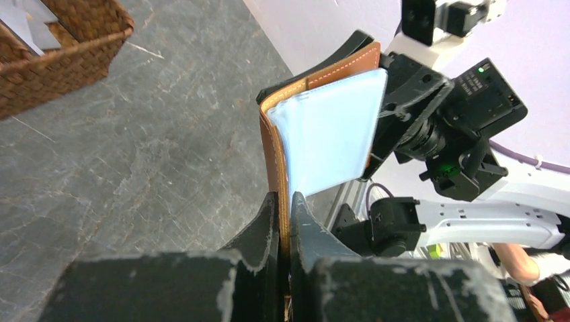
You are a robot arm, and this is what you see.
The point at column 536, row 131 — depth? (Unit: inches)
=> 24.1 in
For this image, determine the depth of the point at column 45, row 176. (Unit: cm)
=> 24.0 cm
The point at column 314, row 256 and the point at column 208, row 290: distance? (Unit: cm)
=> 4.4 cm
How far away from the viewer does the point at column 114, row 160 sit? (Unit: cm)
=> 28.9 cm
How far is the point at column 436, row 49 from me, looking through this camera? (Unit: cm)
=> 23.9 cm
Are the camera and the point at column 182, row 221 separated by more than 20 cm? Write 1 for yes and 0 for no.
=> 1
